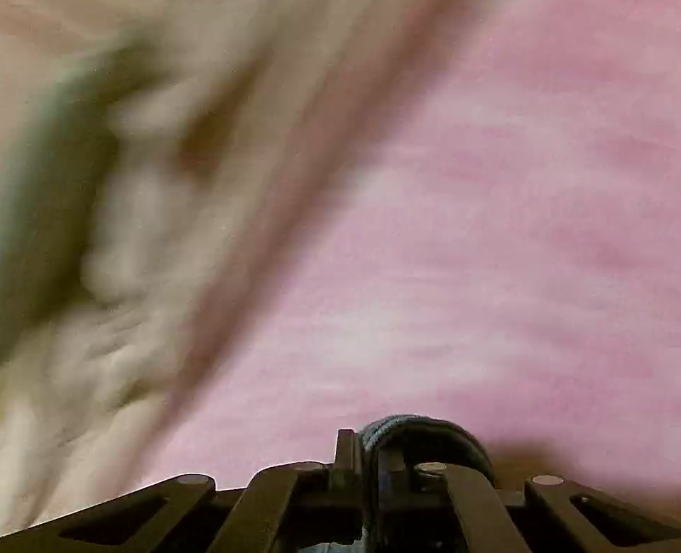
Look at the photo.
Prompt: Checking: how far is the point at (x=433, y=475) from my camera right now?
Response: 9.3 centimetres

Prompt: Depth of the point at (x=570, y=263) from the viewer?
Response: 16.6 centimetres

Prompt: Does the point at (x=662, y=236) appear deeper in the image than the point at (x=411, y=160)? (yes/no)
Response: No

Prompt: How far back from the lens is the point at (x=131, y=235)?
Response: 40.9 centimetres

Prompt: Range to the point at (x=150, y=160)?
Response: 39.0 centimetres

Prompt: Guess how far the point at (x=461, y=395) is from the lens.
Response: 18.4 centimetres

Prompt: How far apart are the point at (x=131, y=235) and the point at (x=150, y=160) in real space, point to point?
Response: 6.4 centimetres

